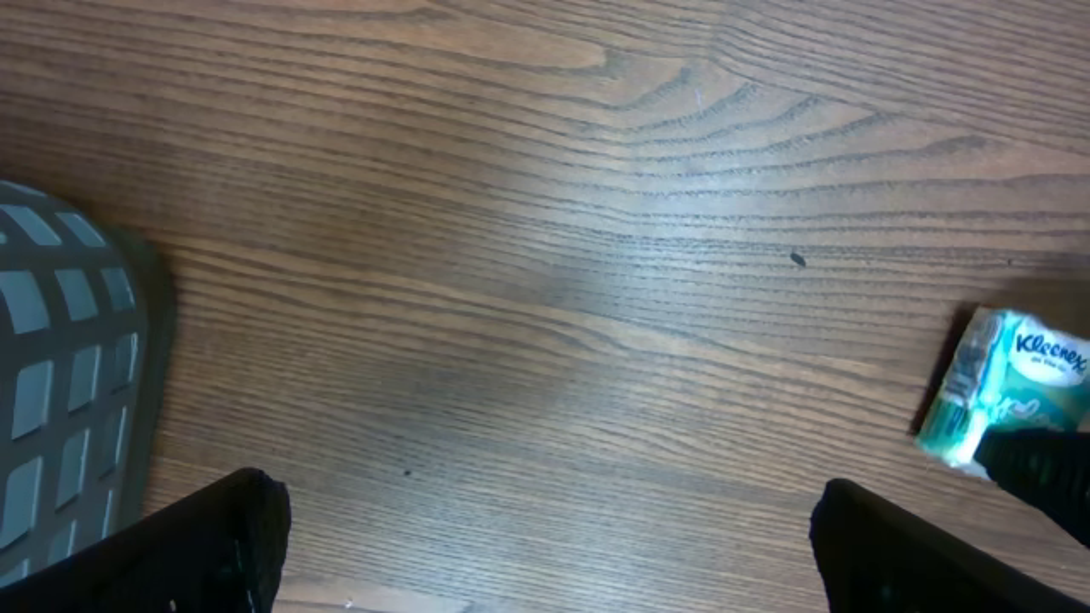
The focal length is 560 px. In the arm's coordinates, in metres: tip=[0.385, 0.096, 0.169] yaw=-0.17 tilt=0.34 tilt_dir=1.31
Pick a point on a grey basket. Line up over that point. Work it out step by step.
Grey basket: pixel (70, 401)
Where the gripper would land: (533, 334)
Offset right in the picture ≈ -0.156 m
Offset up in the picture ≈ -0.011 m
Picture right, in the arm's axes = (cos(yaw), sin(yaw)) = (cos(-0.17), sin(-0.17)) = (0.986, -0.169)
Picture up, in the arm's axes = (-sin(yaw), cos(yaw)) = (0.169, 0.986)
Move = offset right · picture right + offset up · picture up = -0.156 · (0.986, -0.169) + (-0.011) · (0.169, 0.986) = (-0.156, 0.016) m
New position = tip + move = (0.385, 0.096) + (-0.156, 0.016) = (0.229, 0.112) m
Length of the move = √((-0.156)² + 0.016²) = 0.157 m
Already lined up (within 0.02 m)? 0.157 ≥ 0.02, so no
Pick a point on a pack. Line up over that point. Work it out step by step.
Pack: pixel (1009, 383)
Where the gripper would land: (533, 334)
Offset right in the picture ≈ 0.218 m
Offset up in the picture ≈ -0.017 m
Picture right, in the arm's axes = (cos(yaw), sin(yaw)) = (cos(-0.17), sin(-0.17)) = (0.986, -0.169)
Picture up, in the arm's axes = (-sin(yaw), cos(yaw)) = (0.169, 0.986)
Move = offset right · picture right + offset up · picture up = 0.218 · (0.986, -0.169) + (-0.017) · (0.169, 0.986) = (0.212, -0.054) m
New position = tip + move = (0.385, 0.096) + (0.212, -0.054) = (0.597, 0.042) m
Length of the move = √(0.212² + (-0.054)²) = 0.219 m
Already lined up (within 0.02 m)? 0.219 ≥ 0.02, so no
